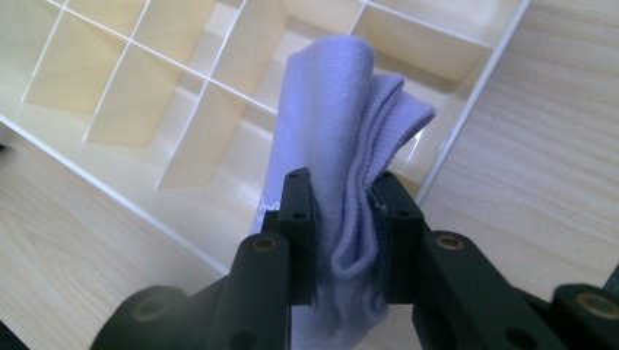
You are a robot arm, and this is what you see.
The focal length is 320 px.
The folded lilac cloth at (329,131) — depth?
9.2 cm
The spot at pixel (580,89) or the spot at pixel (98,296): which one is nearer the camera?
the spot at pixel (580,89)
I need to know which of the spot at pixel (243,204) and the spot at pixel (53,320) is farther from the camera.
the spot at pixel (53,320)
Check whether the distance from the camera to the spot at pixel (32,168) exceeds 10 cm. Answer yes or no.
yes
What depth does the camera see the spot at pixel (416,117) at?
9.4 cm
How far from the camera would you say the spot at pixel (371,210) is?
9.0 cm
